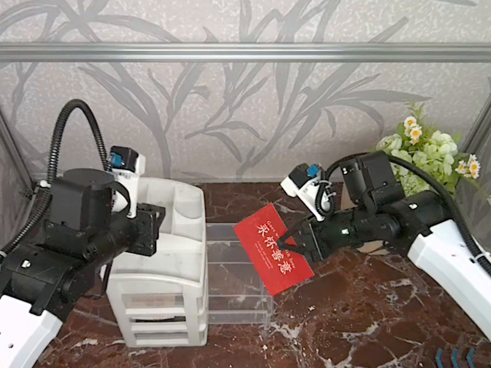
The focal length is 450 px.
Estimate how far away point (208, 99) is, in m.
1.079
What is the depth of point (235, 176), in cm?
127.2
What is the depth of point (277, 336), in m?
0.950
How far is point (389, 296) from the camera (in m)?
1.009
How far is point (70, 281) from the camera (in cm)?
46.6
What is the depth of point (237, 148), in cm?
119.7
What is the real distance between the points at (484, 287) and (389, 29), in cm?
67.4
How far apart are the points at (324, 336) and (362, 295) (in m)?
0.144
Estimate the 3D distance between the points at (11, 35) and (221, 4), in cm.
45.2
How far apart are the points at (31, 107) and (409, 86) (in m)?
0.911
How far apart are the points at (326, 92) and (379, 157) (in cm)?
50.6
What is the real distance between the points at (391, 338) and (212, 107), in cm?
66.8
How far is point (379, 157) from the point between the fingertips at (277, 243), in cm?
23.5
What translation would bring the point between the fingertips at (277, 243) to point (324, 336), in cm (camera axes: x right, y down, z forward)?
12.0, 20.7, 17.1
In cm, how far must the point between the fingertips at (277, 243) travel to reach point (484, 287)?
34.5
